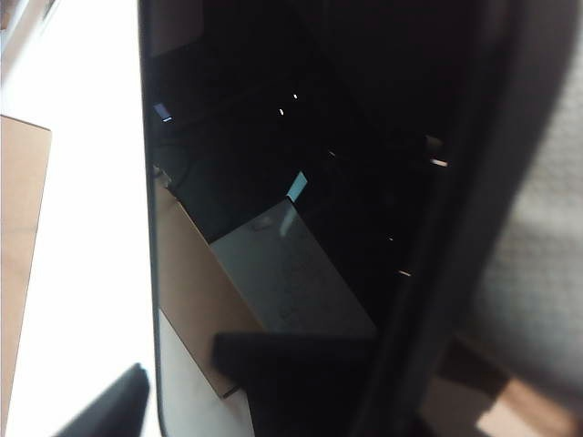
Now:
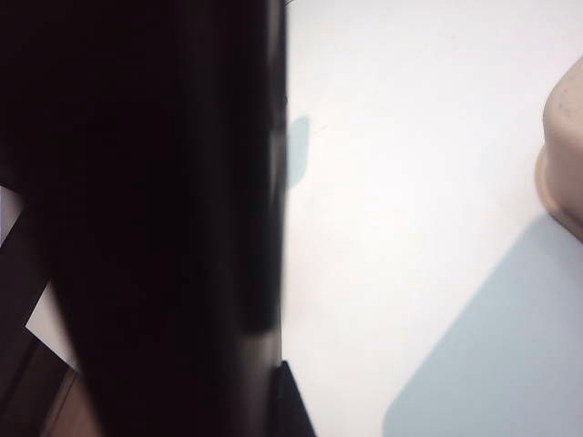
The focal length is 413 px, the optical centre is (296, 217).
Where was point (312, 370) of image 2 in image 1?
out of view
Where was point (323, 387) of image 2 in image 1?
out of view
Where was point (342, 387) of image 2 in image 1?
out of view
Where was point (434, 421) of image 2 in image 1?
out of view
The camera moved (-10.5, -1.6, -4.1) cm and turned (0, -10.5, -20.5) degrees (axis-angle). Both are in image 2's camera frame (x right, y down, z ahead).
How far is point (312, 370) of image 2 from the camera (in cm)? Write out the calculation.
In image 1: out of view, so can't triangulate
Estimated depth ~ 26.3 cm
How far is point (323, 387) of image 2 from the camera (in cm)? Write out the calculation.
In image 1: out of view, so can't triangulate
Estimated depth ~ 25.2 cm
